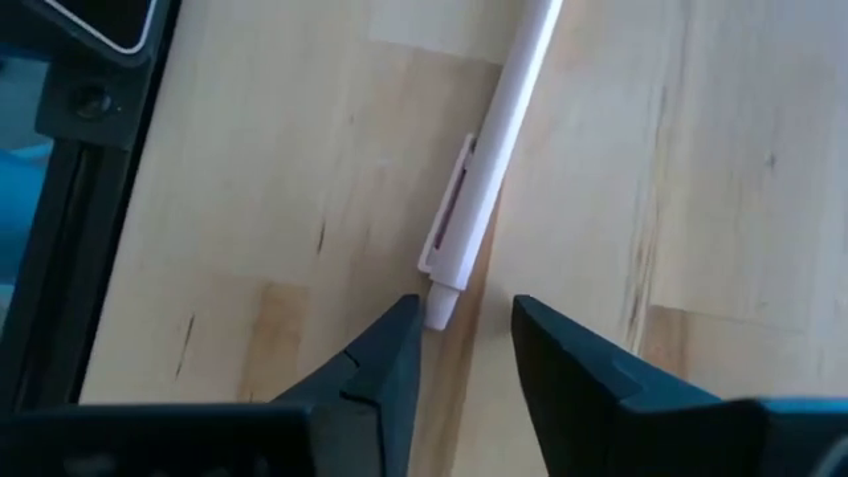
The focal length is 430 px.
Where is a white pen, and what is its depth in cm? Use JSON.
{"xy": [455, 237], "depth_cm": 10.8}
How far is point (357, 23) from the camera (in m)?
0.111
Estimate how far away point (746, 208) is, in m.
0.113
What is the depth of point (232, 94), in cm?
10.8
